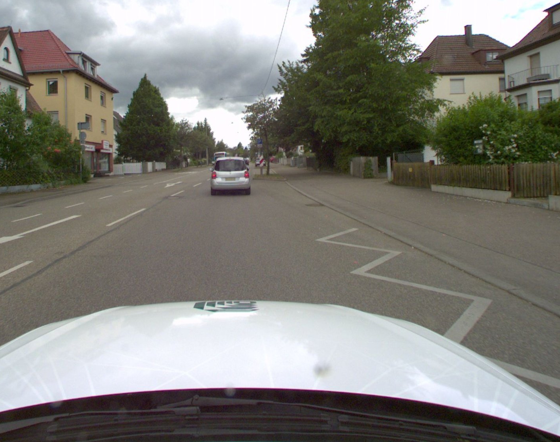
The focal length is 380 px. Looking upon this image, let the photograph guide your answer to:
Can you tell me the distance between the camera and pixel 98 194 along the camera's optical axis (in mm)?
18246

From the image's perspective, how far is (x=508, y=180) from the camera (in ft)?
37.1

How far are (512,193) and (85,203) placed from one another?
1400 centimetres

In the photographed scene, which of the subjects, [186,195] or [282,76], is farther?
[282,76]

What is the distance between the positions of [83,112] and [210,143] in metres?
42.8

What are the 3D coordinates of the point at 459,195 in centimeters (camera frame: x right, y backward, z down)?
(555, -1322, -88)

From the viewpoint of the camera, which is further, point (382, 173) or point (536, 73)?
point (536, 73)

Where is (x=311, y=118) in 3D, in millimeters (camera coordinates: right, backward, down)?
(2021, -25866, -6854)

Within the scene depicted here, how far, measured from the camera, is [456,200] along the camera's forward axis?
12315 millimetres

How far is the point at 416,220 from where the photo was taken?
30.1 ft

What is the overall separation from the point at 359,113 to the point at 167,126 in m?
31.7

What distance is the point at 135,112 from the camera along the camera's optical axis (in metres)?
44.4

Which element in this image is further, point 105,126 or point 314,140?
point 105,126

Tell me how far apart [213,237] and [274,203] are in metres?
5.58

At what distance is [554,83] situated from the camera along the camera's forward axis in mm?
27289

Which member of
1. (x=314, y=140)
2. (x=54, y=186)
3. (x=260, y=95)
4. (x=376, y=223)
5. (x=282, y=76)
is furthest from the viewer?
(x=314, y=140)

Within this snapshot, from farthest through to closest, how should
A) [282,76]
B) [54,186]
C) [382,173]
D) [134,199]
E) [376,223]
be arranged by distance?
[282,76], [382,173], [54,186], [134,199], [376,223]

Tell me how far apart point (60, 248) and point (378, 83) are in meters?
19.8

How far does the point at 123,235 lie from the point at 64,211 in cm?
559

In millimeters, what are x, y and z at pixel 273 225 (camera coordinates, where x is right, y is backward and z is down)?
(-190, -8839, 89)

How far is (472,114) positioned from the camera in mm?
12352

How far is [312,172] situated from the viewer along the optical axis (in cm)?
3018

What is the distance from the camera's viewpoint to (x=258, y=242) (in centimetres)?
715
